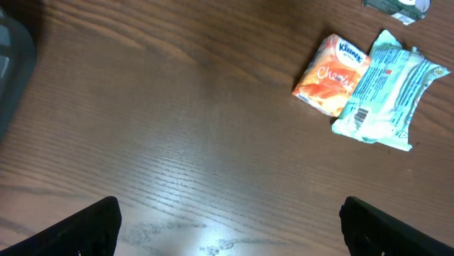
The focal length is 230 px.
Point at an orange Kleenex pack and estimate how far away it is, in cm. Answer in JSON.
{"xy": [339, 65], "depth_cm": 23.9}
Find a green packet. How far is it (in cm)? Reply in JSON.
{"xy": [376, 116], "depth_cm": 24.6}
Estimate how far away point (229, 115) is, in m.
0.268
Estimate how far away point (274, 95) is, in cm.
27.0
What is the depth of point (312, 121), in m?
0.277
